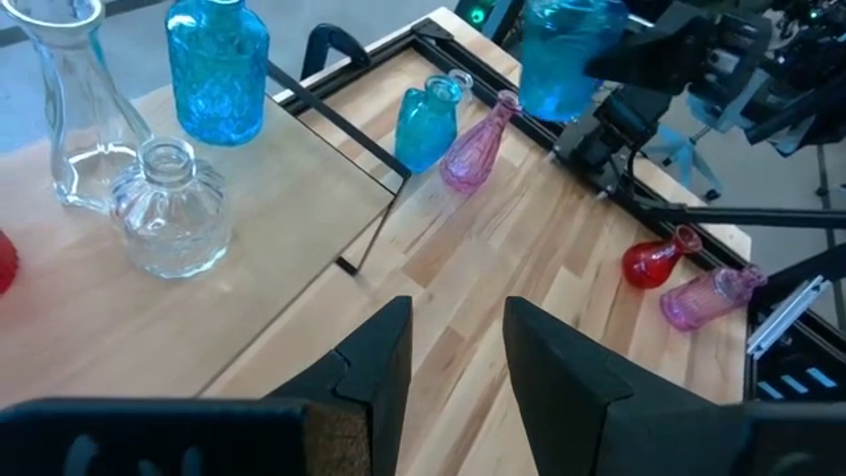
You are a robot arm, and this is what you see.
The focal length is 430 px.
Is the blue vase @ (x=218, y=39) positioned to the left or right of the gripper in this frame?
Left.
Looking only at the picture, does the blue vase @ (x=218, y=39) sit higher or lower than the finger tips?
Higher.
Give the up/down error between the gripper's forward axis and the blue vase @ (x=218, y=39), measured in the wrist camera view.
8.5 centimeters up.
